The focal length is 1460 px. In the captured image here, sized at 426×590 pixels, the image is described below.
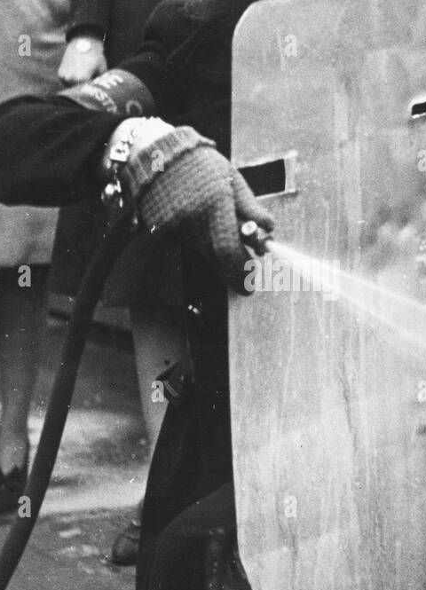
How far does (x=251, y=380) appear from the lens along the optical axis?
5.26 feet

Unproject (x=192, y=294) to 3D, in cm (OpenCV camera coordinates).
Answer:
(-3, 0, 182)

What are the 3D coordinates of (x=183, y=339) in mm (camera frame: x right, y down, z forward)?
(-52, 77, 2560)

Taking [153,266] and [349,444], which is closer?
[349,444]

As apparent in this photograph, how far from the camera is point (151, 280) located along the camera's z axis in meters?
2.53

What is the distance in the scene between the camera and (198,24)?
183cm

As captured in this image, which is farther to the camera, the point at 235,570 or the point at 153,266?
the point at 153,266

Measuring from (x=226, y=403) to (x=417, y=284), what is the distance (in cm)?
28

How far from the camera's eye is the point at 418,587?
1727 millimetres

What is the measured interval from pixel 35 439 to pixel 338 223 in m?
1.68

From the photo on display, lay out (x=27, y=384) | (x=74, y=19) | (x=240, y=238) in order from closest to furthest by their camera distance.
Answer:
(x=240, y=238) → (x=74, y=19) → (x=27, y=384)

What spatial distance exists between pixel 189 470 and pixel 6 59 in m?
1.18

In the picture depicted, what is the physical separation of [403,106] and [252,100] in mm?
197

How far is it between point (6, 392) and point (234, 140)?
4.55ft

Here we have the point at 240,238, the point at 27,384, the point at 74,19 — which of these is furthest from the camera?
the point at 27,384

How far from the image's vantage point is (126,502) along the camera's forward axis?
2847 millimetres

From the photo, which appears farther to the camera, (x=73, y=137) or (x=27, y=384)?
(x=27, y=384)

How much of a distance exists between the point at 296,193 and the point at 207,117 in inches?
9.2

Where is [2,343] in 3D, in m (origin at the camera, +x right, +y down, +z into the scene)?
(-0.41, 0.10, 2.89)

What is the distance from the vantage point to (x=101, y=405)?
355 centimetres

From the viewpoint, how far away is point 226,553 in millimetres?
1719

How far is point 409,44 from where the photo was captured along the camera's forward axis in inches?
64.9

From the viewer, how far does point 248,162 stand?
158cm
